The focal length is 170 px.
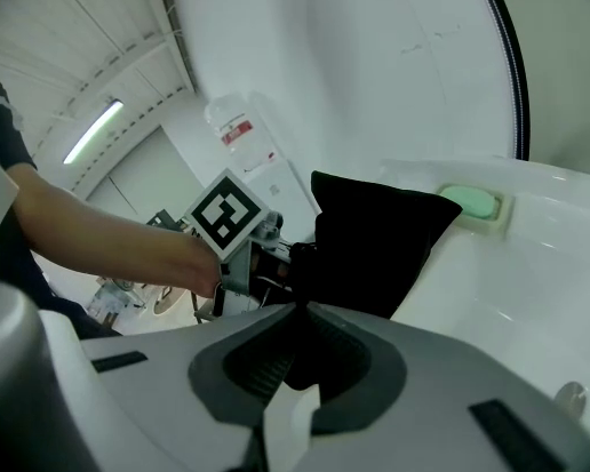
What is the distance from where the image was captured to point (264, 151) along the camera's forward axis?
0.970m

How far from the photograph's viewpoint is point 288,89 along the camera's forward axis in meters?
0.495

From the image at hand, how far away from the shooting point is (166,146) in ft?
9.452

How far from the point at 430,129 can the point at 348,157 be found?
294 mm

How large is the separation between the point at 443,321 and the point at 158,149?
14.676ft

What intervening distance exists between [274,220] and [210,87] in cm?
236.7

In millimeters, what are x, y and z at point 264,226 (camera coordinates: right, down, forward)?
(-31, -9, 173)

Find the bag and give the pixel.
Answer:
(373,237)

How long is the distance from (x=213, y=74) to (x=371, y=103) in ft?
5.560

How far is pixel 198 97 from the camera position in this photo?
8.526 ft

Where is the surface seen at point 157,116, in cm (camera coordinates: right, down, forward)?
(-284.9, -231.9, 248.2)

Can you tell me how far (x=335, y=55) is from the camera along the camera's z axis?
0.257 m

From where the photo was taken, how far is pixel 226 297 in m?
0.158

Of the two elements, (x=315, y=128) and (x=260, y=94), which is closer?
(x=315, y=128)

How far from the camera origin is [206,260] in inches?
6.80

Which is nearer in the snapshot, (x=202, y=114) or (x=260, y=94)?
(x=260, y=94)

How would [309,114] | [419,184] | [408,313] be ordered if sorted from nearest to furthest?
[408,313] → [419,184] → [309,114]

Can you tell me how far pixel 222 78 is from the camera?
0.979 metres
